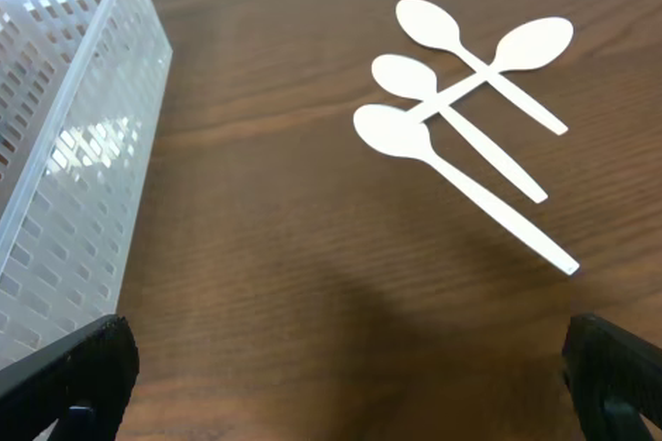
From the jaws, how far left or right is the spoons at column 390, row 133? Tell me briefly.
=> Estimate: 31 millimeters right.
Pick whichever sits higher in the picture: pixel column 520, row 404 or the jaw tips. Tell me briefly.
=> The jaw tips are higher in the picture.
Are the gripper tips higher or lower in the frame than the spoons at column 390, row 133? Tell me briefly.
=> The gripper tips are lower in the frame.
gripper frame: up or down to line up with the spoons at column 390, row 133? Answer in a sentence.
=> Shift down.
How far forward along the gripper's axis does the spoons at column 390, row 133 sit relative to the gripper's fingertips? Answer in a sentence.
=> The spoons at column 390, row 133 are 213 millimeters ahead.
